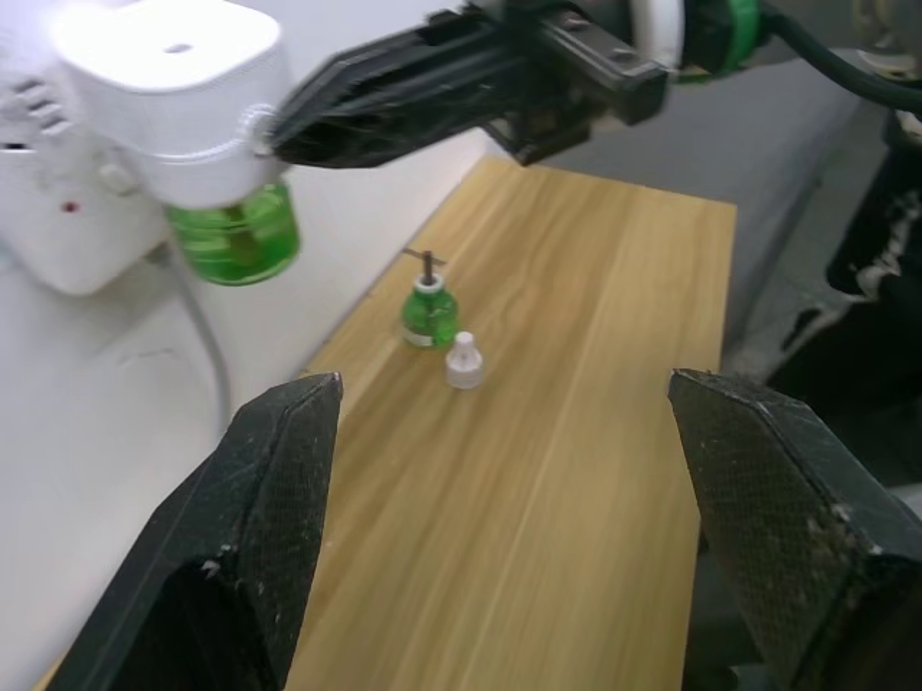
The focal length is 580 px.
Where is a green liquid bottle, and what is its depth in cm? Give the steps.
Pixel: (235, 229)
Edge pixels: (184, 252), (297, 224)
Span in the image = √((297 - 184)² + (252 - 224)²) = 116 px
True span ≈ 4.2 cm
Distance = focal length · true span / span in the image = 580 · 4.2 / 116 = 21.0 cm
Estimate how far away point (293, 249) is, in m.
0.226
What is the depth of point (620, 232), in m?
0.581
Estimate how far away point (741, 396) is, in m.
0.082
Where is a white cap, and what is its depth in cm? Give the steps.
Pixel: (464, 362)
Edge pixels: (464, 331), (464, 389)
Span in the image = 389 - 331 = 58 px
True span ≈ 4.4 cm
Distance = focal length · true span / span in the image = 580 · 4.4 / 58 = 44.0 cm
